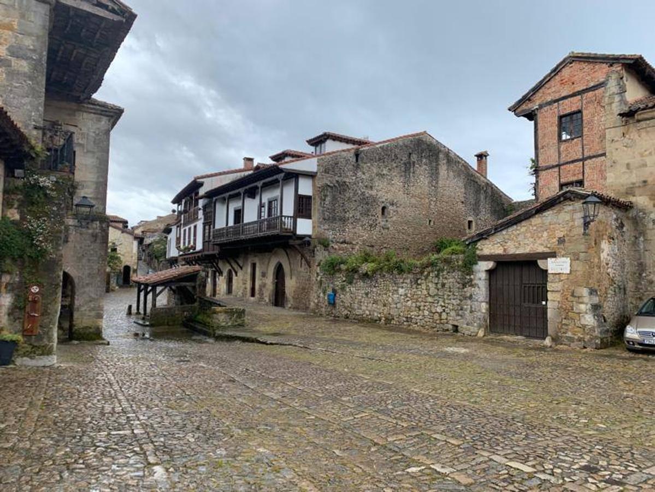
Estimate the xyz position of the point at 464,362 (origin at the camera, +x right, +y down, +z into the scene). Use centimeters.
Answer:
(281, 239, 945)

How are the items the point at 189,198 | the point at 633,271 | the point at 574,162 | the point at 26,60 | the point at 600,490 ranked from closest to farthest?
1. the point at 600,490
2. the point at 26,60
3. the point at 633,271
4. the point at 574,162
5. the point at 189,198

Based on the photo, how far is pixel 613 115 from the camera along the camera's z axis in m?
14.2

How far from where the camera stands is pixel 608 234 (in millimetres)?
11828

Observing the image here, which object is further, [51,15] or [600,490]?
[51,15]

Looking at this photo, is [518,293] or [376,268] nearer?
[518,293]

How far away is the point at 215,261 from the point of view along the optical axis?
32.0m

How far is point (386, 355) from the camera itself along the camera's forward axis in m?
10.3

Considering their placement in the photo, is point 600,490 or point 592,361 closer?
point 600,490

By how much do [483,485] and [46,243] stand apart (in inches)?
332

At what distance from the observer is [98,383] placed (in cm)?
730

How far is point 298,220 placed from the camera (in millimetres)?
22172

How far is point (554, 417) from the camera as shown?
550 cm

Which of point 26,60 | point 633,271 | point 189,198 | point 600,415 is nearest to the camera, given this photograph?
point 600,415

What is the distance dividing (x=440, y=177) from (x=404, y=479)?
2414cm

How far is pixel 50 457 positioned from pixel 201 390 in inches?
115

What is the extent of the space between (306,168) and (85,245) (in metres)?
11.0

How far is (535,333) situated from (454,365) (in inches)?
189

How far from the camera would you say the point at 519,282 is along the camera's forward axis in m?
13.1

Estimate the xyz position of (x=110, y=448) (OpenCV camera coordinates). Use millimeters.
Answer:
(-2060, 1918, 4344)

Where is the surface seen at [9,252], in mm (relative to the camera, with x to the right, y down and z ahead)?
(-5656, 112, 8156)

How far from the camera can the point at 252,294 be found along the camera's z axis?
27.7 metres

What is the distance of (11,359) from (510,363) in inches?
371
